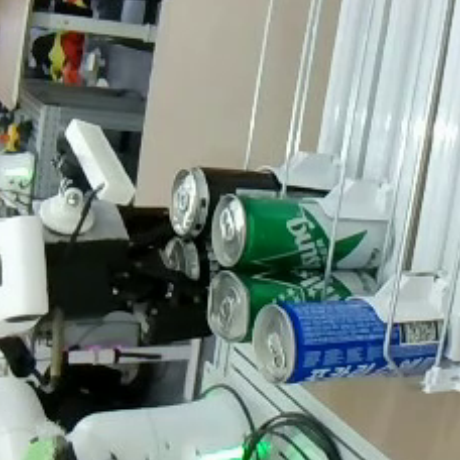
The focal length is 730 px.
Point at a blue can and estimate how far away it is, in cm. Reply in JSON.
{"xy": [305, 341], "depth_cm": 44.6}
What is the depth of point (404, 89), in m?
0.57
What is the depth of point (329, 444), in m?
0.91
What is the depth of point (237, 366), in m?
1.11
